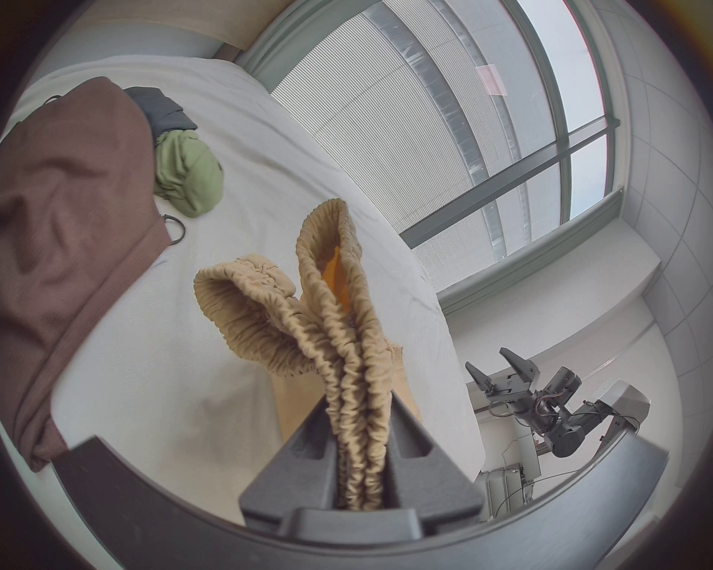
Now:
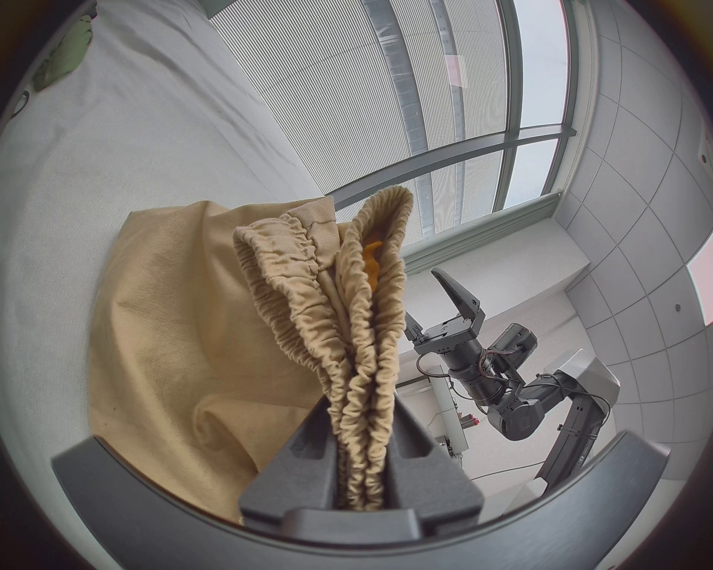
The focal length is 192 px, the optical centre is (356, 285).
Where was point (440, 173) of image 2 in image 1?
[505, 197]
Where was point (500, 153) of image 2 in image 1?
[556, 165]
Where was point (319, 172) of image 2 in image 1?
[393, 215]
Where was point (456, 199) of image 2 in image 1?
[523, 218]
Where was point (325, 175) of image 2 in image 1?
[399, 217]
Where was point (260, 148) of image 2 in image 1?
[359, 220]
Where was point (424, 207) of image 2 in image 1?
[493, 232]
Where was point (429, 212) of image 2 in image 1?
[499, 235]
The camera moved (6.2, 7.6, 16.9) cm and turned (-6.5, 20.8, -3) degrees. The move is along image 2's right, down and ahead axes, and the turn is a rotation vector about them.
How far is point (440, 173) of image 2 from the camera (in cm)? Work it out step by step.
Same point in image 1: (505, 197)
Lens distortion: too large to triangulate
Depth by eye ≈ 128.5 cm
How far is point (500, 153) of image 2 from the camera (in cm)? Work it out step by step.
Same point in image 1: (556, 165)
Lens distortion: too large to triangulate
Depth by eye ≈ 119.7 cm
